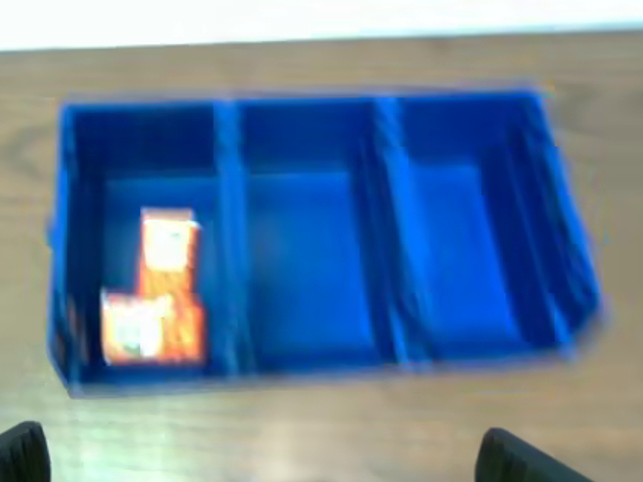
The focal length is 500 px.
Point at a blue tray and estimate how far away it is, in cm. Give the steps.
Location: (395, 261)
Edge pixels: (54, 248), (581, 232)
Apparent size = √((581 - 54)² + (248 - 232)²) = 527 px
Actual size ≈ 29.4 cm
Depth = focal length · actual size / apparent size = 500 · 29.4 / 527 = 27.9 cm
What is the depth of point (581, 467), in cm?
31.4
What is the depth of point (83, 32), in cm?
39.6
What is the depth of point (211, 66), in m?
0.41
